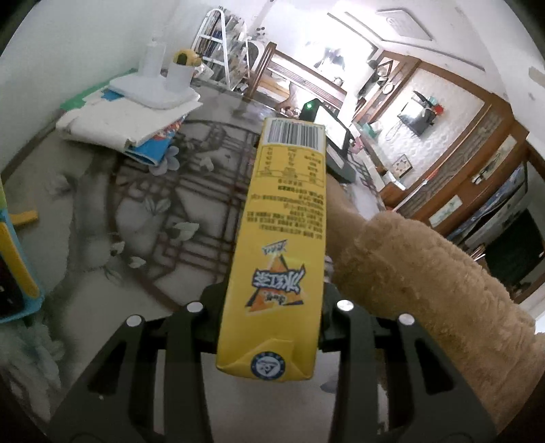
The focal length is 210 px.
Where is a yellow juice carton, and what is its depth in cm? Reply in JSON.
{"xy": [269, 330], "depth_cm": 6.7}
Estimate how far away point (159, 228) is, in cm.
23.2
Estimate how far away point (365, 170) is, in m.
0.737
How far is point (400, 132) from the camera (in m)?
2.897
